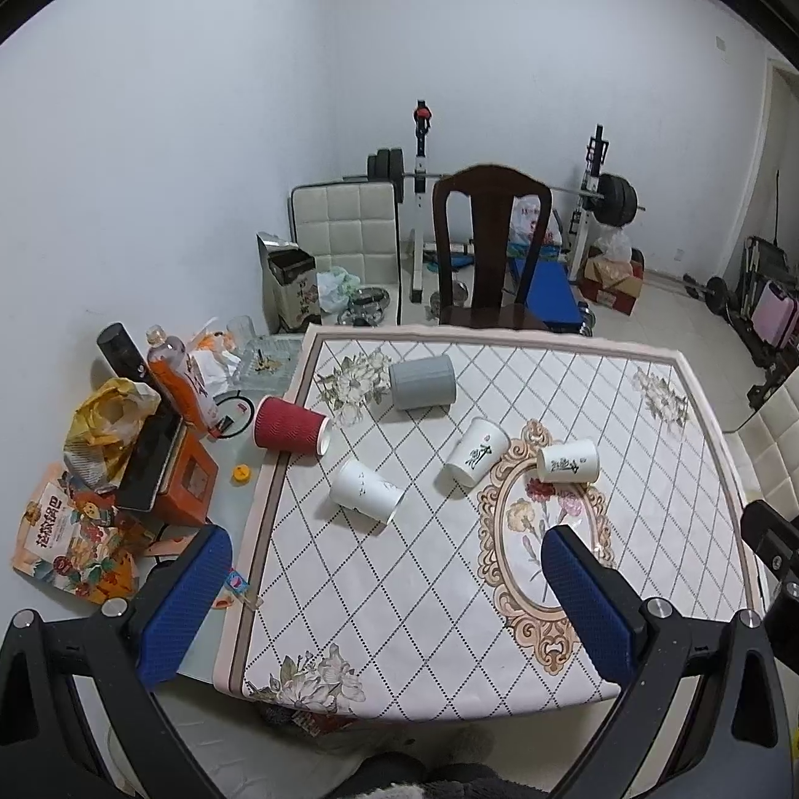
Numbering the items starting from the image's left edge, which gets number 1, the grey cup at (427, 381) or the red ribbed cup at (283, 425)?
the red ribbed cup
If a robot asked for the leftmost of the plain white cup at (485, 442) and the red ribbed cup at (283, 425) picked the plain white cup at (485, 442), did it make a mistake?
yes
After a vertical flip of this frame, where would the bottle at (171, 364) appear: left or right?
left
Stitching this image onto the left end of a panorama, would the bottle at (171, 364) sit nearer the stitch line than the far edge?
no
